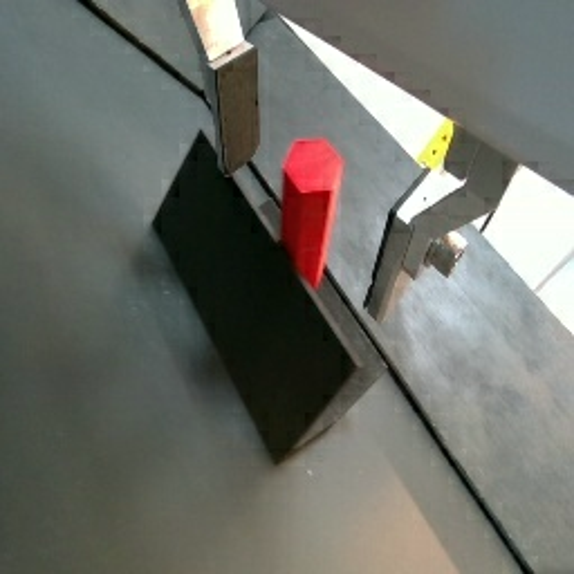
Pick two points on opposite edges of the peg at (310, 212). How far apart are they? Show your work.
Physical span ≈ 2.1 cm
Edge pixels: (280, 211), (334, 214)
Span in the image = √((334 − 280)² + (214 − 211)²) = 54 px
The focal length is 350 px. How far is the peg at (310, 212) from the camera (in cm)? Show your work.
Distance from the camera = focal length × physical span / span in the image = 350 × 2.1 / 54 = 13.6 cm
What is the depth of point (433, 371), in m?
0.35
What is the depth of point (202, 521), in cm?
10.8
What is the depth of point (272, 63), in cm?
54.1
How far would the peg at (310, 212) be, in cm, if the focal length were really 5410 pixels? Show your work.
Distance from the camera = focal length × physical span / span in the image = 5410 × 2.1 / 54 = 210.4 cm
